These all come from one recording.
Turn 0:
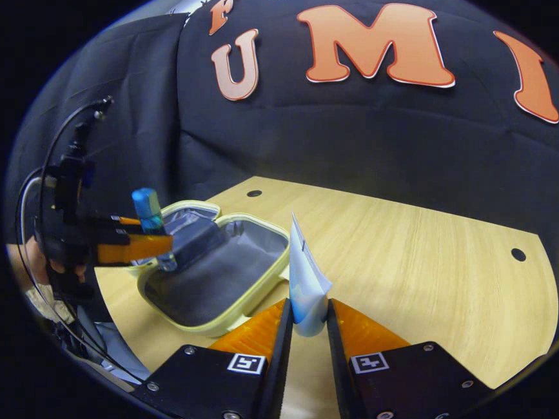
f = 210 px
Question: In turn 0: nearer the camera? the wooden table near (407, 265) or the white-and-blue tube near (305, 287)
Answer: Going with the white-and-blue tube.

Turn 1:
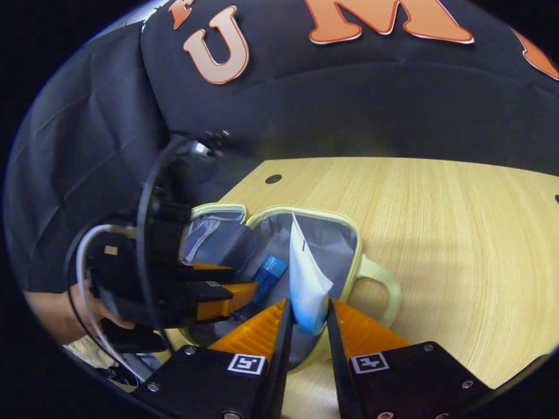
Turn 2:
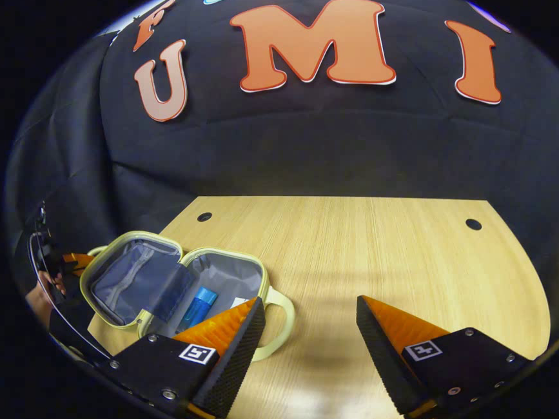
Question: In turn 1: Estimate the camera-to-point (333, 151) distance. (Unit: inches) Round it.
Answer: The depth is 22 inches.

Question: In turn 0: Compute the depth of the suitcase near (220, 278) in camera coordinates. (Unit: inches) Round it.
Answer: Its depth is about 15 inches.

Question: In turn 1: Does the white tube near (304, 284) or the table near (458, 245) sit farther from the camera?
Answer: The table, I'd say.

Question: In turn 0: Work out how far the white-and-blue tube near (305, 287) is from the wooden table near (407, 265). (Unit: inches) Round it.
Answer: About 13 inches apart.

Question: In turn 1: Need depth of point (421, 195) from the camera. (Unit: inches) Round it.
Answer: 14 inches.

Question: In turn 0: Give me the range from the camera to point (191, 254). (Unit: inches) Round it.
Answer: Approximately 16 inches.

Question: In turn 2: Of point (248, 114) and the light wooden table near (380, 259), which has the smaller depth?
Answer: Going with the light wooden table near (380, 259).

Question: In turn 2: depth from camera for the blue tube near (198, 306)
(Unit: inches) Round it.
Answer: Maybe 13 inches.

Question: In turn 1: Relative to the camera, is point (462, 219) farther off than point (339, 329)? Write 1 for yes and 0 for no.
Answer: 1

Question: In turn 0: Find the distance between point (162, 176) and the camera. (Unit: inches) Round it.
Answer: Depth: 34 inches.

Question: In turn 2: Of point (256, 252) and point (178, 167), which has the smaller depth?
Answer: Point (256, 252) sits closer.

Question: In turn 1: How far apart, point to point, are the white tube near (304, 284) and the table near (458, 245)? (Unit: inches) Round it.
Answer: My estimate is 12 inches.

